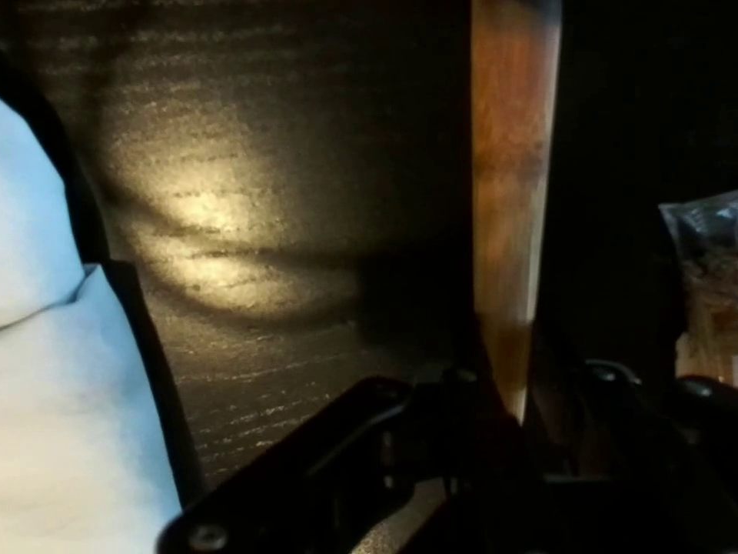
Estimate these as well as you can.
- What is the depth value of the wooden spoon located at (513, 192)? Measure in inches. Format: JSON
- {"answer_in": 5.3}
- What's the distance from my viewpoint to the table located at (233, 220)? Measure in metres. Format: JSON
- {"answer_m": 0.161}
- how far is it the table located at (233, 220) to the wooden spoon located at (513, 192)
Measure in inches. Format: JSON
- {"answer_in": 3.1}
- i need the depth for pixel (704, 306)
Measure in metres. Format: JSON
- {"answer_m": 0.154}
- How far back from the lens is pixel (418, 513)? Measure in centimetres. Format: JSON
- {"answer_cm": 18.8}
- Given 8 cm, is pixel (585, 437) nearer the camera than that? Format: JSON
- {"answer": false}
